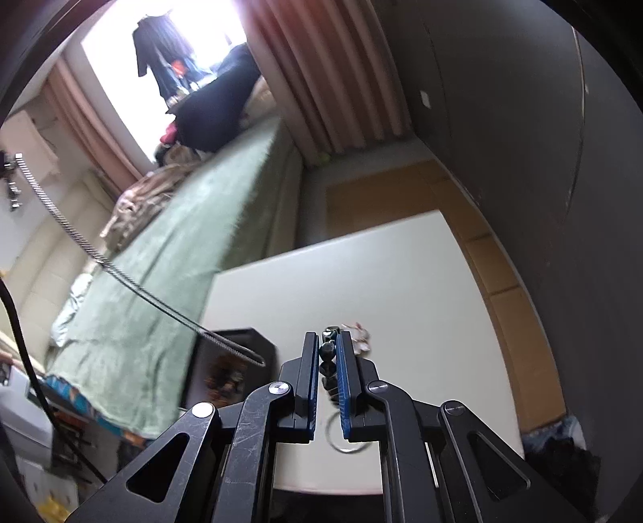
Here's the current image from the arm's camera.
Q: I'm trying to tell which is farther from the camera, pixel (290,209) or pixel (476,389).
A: pixel (290,209)
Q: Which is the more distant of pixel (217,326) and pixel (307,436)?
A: pixel (217,326)
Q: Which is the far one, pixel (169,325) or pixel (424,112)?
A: pixel (424,112)
